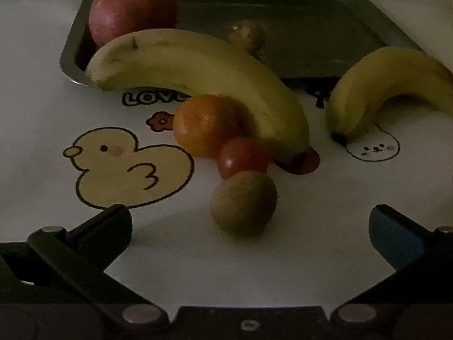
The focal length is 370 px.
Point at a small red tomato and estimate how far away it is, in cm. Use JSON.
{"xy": [242, 157], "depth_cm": 17.5}
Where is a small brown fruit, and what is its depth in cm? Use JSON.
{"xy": [245, 36], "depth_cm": 27.5}
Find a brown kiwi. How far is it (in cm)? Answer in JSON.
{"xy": [244, 203], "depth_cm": 14.9}
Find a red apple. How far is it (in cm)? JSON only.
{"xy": [131, 7], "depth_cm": 24.1}
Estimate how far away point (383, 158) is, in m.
0.217
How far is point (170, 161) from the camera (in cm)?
19.6
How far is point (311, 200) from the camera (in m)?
0.186
